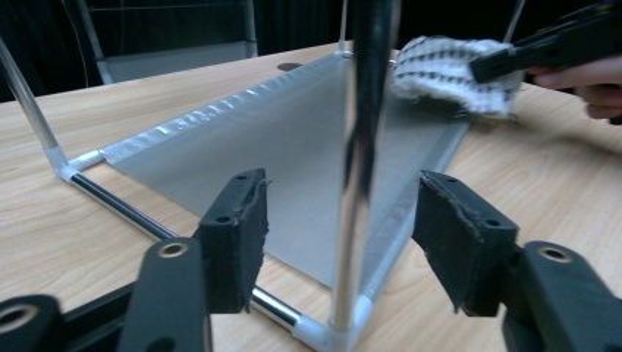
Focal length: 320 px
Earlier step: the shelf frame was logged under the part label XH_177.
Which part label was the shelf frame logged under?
XH_177

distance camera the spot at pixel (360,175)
about 102 mm

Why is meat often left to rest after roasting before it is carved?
Resting helps the meat hold on to its juices when it is cut.

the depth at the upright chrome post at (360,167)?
about 101 mm

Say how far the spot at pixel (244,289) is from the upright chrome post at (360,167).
about 50 mm

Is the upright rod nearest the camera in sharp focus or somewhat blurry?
The nearest upright rod looks somewhat blurry.

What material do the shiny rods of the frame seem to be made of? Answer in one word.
Metal

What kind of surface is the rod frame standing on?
It is standing on a light tabletop with a wood-grain look.

